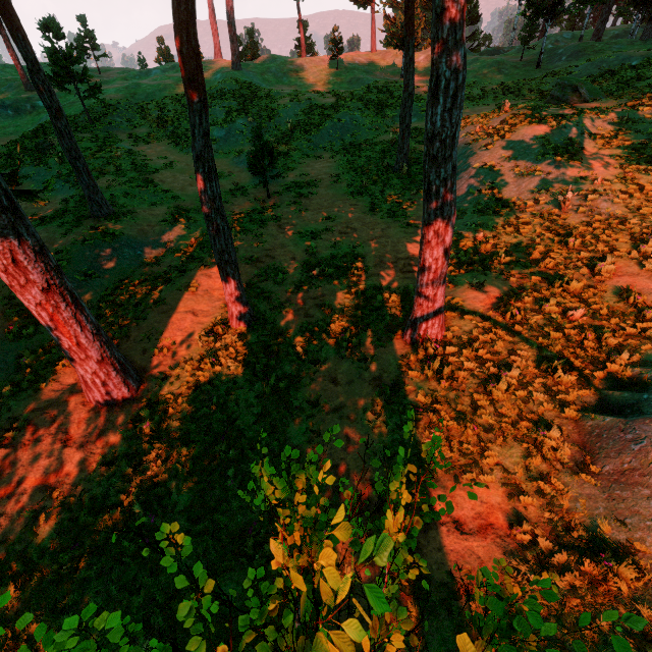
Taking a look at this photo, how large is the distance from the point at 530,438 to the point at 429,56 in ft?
157

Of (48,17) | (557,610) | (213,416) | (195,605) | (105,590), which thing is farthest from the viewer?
(48,17)

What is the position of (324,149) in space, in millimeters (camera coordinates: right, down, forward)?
(-113, -13029, 24031)

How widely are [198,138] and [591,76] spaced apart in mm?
31274

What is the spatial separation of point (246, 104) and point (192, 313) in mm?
23568

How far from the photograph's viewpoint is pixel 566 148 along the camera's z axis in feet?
47.1

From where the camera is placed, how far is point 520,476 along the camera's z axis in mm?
6430

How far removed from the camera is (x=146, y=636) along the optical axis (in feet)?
17.1

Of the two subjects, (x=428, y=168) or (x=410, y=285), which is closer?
(x=428, y=168)

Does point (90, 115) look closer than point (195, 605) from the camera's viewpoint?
No

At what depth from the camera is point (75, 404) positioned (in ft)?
28.4

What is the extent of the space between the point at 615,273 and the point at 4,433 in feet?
56.9

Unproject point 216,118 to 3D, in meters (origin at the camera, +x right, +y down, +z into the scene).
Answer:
(-9.17, -17.36, 27.30)

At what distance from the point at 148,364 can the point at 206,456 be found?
3833 millimetres

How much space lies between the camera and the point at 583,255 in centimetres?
1054

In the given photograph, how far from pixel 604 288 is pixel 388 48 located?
179ft

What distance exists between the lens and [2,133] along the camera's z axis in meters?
27.2

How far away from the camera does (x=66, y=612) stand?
5.59 meters

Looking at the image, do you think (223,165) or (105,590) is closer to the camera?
(105,590)

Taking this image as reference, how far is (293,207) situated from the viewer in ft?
57.5

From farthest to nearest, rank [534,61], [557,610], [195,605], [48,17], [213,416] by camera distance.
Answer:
1. [534,61]
2. [48,17]
3. [213,416]
4. [557,610]
5. [195,605]

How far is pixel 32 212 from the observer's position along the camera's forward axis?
53.9ft

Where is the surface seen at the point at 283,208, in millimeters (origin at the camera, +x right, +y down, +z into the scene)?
(-2263, -6299, 17453)
